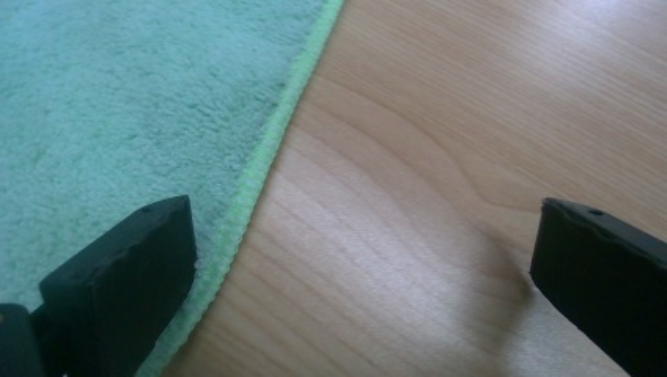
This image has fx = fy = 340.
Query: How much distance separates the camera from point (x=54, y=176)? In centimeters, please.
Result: roughly 9.3 centimeters
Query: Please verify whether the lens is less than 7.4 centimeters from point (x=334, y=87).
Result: no
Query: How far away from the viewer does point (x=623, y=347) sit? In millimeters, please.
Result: roughly 63 millimeters
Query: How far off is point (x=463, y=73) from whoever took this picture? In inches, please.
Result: roughly 5.1 inches
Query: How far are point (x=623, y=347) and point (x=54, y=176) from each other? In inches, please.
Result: roughly 5.4 inches
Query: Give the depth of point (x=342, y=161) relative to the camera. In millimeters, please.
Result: roughly 112 millimeters
